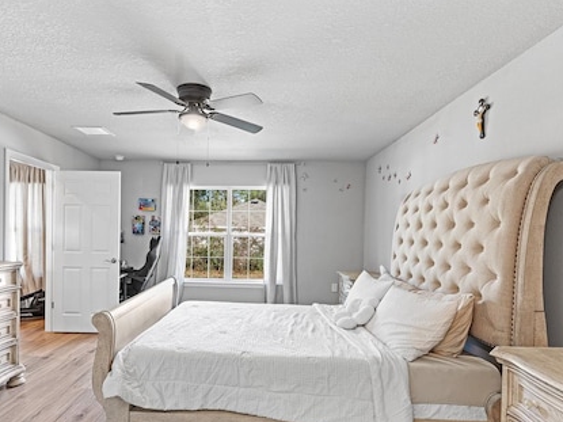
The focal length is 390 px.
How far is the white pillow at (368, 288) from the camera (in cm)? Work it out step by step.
Edges: (343, 303), (392, 280)
Real size ≈ 41.1 cm
Size in pixels = sqrt((392 - 343)^2 + (303 - 280)^2) = 54 px
Depth = focal length * real size / size in pixels = 390 * 41.1 / 54 = 296.8 cm
